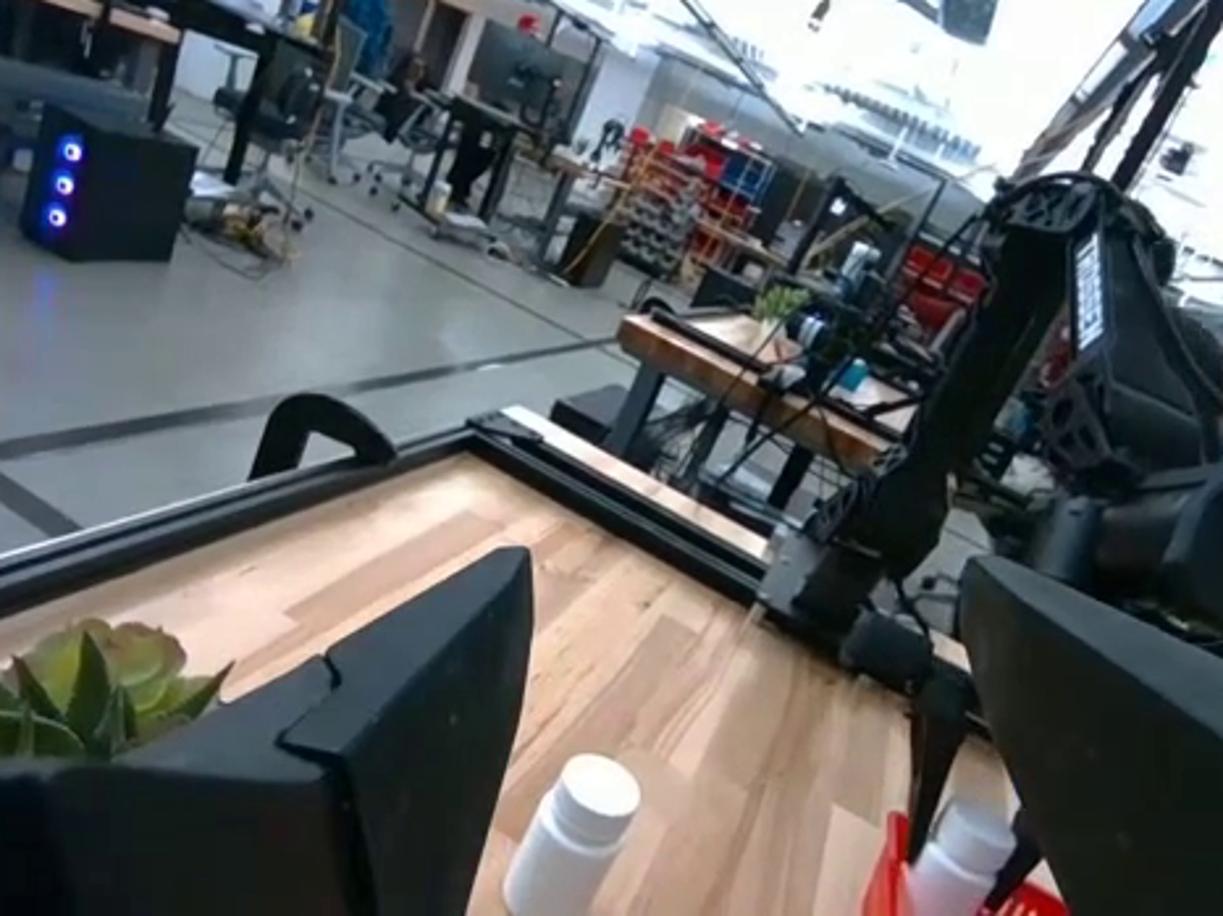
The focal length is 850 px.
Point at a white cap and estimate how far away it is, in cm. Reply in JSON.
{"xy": [599, 793], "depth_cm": 35.8}
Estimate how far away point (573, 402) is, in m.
2.33
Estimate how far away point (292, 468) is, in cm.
66.6
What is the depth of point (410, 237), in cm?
539.9
